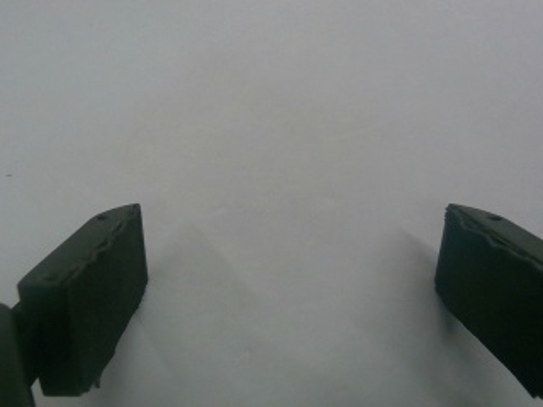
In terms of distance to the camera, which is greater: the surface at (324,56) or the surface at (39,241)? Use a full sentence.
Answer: In this photo, of the surface at (324,56) and the surface at (39,241), the more distant one is the surface at (324,56).
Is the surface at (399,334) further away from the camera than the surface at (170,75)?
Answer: no
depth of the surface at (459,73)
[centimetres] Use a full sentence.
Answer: The camera is separated from the surface at (459,73) by 14.2 cm.
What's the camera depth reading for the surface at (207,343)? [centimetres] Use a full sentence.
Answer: The z-distance from the camera to the surface at (207,343) is 9.4 cm.
